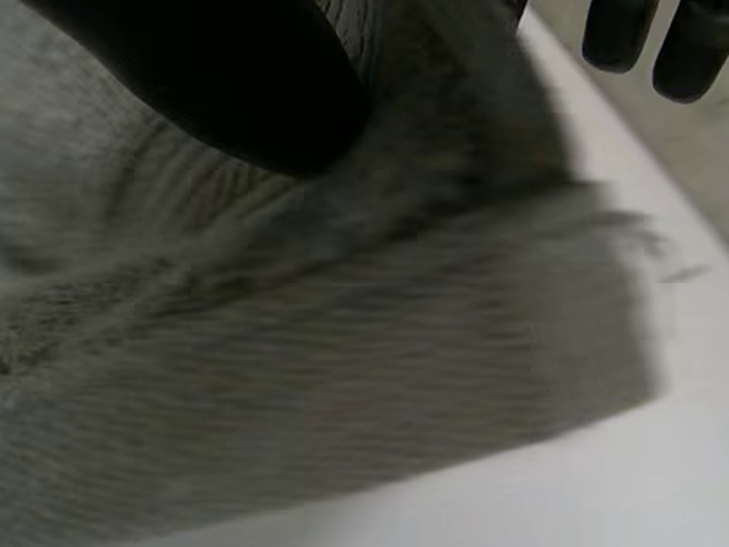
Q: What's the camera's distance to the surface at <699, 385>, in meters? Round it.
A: Its depth is about 0.44 m.
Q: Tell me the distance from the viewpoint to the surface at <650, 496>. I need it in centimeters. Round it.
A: It's about 36 cm away.
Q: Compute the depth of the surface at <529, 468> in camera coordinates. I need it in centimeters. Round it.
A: Approximately 33 cm.
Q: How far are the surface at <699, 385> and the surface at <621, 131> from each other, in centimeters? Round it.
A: roughly 26 cm
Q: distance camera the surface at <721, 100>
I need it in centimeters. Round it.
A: Roughly 56 cm from the viewpoint.
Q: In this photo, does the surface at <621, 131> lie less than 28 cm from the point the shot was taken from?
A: No.
